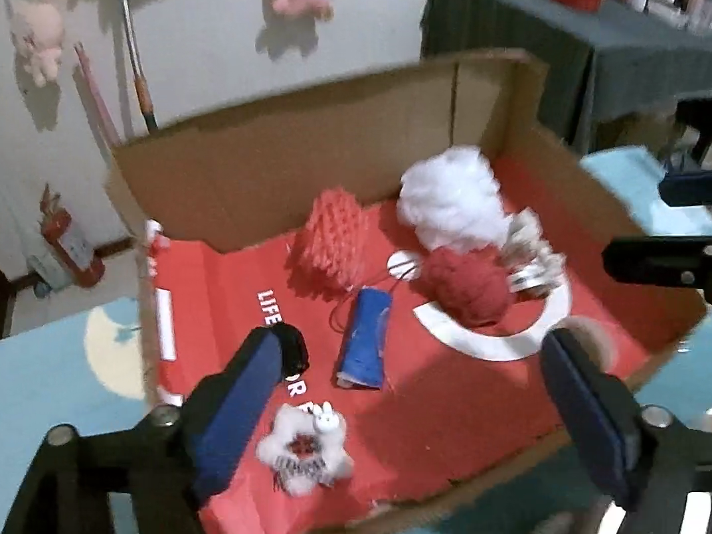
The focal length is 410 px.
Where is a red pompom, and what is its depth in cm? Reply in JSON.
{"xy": [469, 285], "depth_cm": 28.8}
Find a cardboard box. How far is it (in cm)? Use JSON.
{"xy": [233, 177], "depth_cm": 29.4}
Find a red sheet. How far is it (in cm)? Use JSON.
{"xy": [450, 414], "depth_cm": 24.7}
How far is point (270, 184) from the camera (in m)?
0.32
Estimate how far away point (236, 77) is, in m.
1.07
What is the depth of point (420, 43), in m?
1.26
